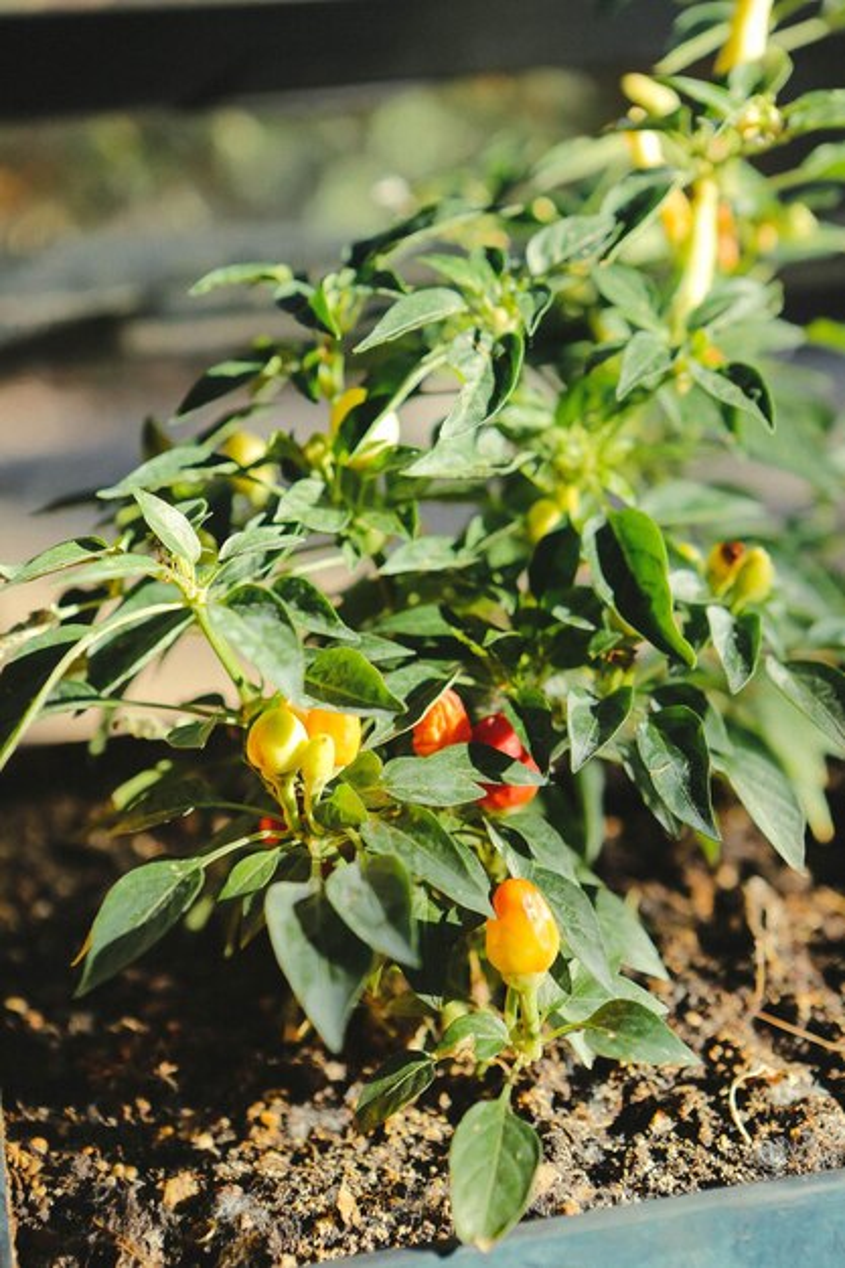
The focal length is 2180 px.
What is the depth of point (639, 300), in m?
0.552
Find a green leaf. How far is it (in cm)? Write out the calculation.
Pixel: (317, 957)
Edge pixels: (286, 882), (341, 1046)
Apparent span = √((341 - 286)² + (1046 - 882)²) = 173 px
Real span ≈ 3.5 cm
Distance from the camera = focal length × real span / apparent span = 2180 × 3.5 / 173 = 44.1 cm
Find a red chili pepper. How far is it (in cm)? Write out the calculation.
Pixel: (513, 750)
Edge pixels: (495, 714), (513, 809)
Apparent span = √((513 - 495)² + (809 - 714)²) = 97 px
Real span ≈ 2.3 cm
Distance from the camera = focal length × real span / apparent span = 2180 × 2.3 / 97 = 51.7 cm
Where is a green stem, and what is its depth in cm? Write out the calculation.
Pixel: (221, 649)
Edge pixels: (193, 602), (248, 699)
Apparent span = √((248 - 193)² + (699 - 602)²) = 112 px
Real span ≈ 2.5 cm
Distance from the camera = focal length × real span / apparent span = 2180 × 2.5 / 112 = 48.7 cm
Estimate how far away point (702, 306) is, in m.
0.571
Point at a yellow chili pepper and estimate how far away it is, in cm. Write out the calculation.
Pixel: (521, 932)
Edge pixels: (517, 880), (523, 987)
Apparent span = √((523 - 517)² + (987 - 880)²) = 107 px
Real span ≈ 2.4 cm
Distance from the camera = focal length × real span / apparent span = 2180 × 2.4 / 107 = 48.9 cm
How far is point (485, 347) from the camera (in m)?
0.504
